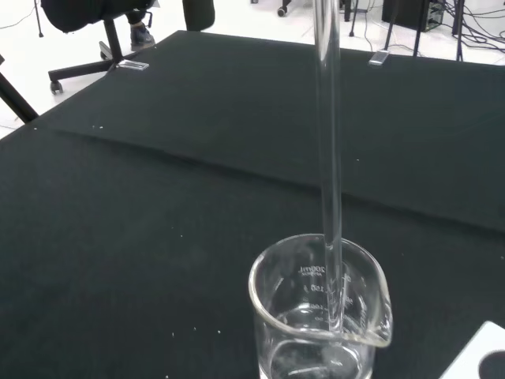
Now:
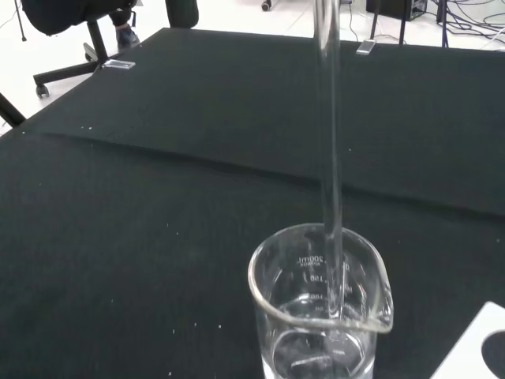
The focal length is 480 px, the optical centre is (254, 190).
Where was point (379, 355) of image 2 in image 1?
[376, 369]
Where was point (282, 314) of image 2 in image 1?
[281, 324]
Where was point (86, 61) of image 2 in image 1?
[101, 59]
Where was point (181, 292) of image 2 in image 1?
[182, 295]
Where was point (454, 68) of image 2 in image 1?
[466, 82]
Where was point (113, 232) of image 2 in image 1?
[118, 232]
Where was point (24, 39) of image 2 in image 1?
[41, 35]
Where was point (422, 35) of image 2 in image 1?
[437, 47]
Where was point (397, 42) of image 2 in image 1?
[411, 53]
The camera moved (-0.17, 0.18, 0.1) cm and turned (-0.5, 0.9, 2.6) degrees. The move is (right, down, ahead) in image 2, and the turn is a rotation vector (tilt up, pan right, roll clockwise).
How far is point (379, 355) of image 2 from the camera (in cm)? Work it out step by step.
In image 1: (376, 369)
Lens distortion: small
Corrected for the turn = (376, 369) rotated by (0.5, -0.9, -2.6) degrees = (375, 358)
Disparity in x = 375 − 379 = -4 px, too small to triangulate
Estimated depth ≈ 30.0 cm
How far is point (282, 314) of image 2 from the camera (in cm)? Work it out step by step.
In image 1: (281, 324)
Lens distortion: small
Corrected for the turn = (281, 324) rotated by (0.5, -0.9, -2.6) degrees = (279, 318)
Disparity in y = 318 − 314 = 4 px, too small to triangulate
Estimated depth ≈ 22.5 cm
